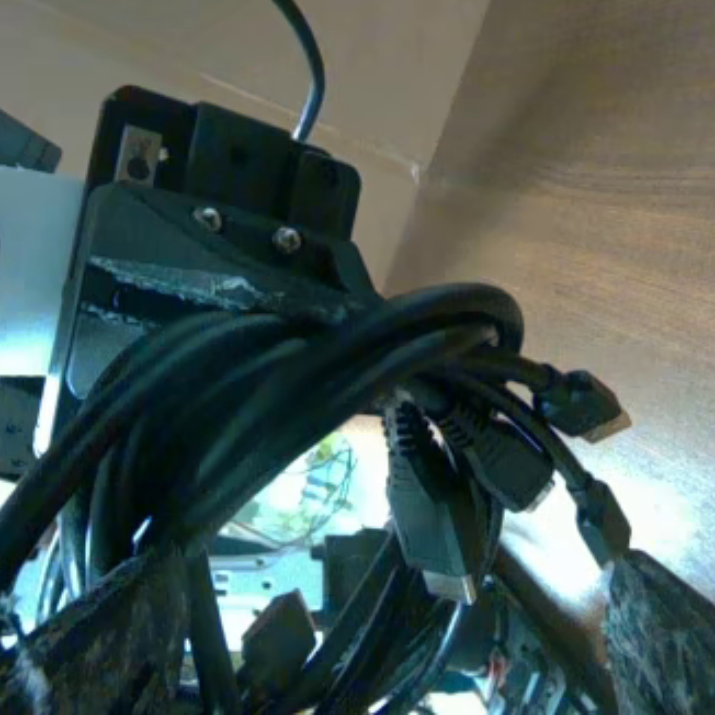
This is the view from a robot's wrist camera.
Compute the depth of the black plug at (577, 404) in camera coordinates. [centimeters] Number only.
16.5
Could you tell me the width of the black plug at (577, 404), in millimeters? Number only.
15
